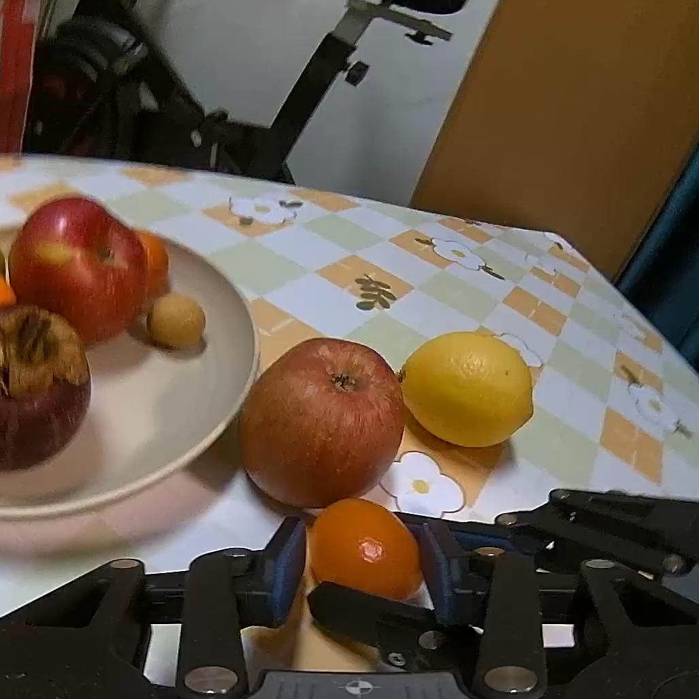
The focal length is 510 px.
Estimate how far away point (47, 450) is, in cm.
14.5
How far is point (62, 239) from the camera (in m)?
0.168
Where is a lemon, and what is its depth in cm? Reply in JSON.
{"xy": [466, 386], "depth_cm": 22.1}
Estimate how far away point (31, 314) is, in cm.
13.4
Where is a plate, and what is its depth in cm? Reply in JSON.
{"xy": [160, 405], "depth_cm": 20.4}
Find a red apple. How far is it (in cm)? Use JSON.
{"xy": [77, 263], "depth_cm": 17.1}
